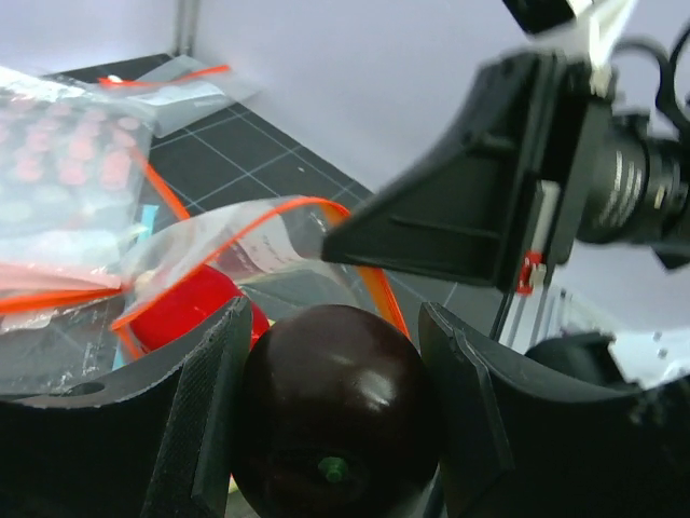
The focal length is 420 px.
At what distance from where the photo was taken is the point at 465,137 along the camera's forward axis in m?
0.18

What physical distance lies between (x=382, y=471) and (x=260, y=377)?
1.43 inches

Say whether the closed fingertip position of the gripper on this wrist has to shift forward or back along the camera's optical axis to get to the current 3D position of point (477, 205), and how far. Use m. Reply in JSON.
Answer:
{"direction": "forward", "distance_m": 0.038}

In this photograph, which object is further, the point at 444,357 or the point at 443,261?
the point at 443,261

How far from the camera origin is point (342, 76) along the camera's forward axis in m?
0.67

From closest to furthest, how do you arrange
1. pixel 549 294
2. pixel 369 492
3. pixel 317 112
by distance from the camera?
pixel 369 492
pixel 549 294
pixel 317 112

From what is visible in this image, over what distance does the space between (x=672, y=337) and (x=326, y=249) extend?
0.34m

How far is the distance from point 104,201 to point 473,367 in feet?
1.56

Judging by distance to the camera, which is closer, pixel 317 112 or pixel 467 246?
pixel 467 246

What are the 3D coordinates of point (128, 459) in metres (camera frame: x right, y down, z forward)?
(-0.033, 0.030, 0.063)

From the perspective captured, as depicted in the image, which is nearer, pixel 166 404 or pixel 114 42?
pixel 166 404

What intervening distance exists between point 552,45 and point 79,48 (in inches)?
27.47

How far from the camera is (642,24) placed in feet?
1.53

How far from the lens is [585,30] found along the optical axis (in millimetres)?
165

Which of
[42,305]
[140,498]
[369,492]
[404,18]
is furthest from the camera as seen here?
[404,18]

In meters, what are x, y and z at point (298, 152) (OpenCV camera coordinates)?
(-0.076, -0.172, 0.673)

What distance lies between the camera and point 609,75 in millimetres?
153

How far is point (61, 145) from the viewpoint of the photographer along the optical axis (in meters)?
0.48

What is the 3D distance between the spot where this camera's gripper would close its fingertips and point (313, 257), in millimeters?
67

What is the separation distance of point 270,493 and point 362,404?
0.03 meters

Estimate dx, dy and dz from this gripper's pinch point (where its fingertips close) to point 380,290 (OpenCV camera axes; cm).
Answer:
(2.0, -0.3, 6.2)

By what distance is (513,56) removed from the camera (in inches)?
6.73

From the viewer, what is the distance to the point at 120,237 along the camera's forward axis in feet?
1.42

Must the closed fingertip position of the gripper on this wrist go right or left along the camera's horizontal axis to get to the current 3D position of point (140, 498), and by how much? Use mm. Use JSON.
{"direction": "left", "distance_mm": 31}

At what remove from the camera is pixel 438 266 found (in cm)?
19.4

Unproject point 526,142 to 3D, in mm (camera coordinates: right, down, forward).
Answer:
(73, -48, 170)

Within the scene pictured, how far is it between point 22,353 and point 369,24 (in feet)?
1.90
